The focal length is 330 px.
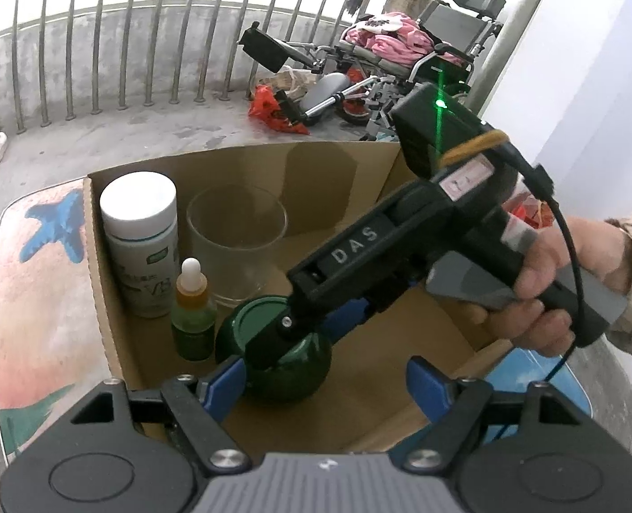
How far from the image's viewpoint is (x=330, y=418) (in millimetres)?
221

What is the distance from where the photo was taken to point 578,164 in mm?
1136

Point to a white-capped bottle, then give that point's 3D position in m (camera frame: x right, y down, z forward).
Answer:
(141,242), at (-0.110, -0.010, 0.187)

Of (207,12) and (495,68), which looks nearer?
(495,68)

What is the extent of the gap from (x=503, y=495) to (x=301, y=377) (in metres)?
0.146

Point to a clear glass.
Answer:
(237, 242)

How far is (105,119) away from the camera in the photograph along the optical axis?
1316 mm

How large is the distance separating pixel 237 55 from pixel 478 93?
1290 mm

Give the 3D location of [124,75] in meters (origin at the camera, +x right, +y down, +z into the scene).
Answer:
(-1.000, -0.964, 1.330)

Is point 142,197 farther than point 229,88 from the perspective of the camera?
No

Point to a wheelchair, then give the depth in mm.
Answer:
(453, 26), 1293 mm

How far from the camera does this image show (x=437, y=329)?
0.302m

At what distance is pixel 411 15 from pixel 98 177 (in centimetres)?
222.7

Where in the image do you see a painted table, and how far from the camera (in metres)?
(42, 292), 0.229 metres

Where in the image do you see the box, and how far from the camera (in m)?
(324,180), 0.322 m

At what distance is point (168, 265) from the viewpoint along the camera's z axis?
216 mm

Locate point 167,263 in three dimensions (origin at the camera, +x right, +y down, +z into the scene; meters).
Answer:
(-0.103, 0.004, 0.214)

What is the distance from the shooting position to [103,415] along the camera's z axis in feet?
0.240

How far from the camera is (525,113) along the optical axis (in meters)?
0.948

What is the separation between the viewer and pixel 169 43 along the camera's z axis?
134.7 cm

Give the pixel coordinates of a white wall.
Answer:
[614, 90]

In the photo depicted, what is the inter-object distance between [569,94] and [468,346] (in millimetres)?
1067
